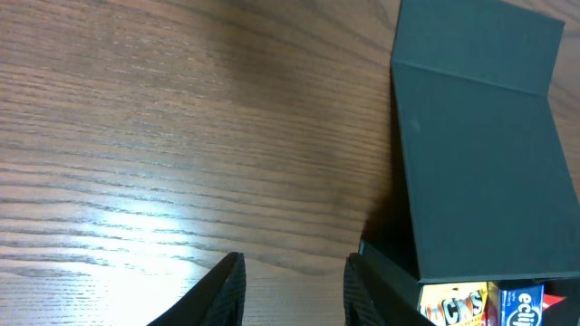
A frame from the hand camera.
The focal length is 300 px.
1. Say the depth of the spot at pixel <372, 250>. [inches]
10.3 in
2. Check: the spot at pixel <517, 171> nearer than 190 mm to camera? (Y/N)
N
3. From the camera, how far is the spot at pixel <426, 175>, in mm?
229 mm
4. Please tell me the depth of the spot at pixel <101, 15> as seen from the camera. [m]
0.191 m
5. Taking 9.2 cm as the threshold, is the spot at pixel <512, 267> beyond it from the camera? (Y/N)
Y
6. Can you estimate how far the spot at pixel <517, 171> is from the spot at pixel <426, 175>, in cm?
10.6 cm
